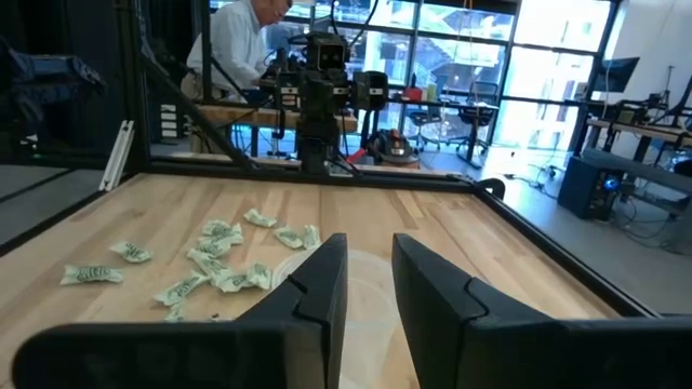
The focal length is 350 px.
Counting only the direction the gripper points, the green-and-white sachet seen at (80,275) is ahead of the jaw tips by 8.8 inches.
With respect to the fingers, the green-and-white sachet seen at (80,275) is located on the left.
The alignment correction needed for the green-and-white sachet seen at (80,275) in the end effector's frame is 11.6 inches to the left and 6.3 inches down.
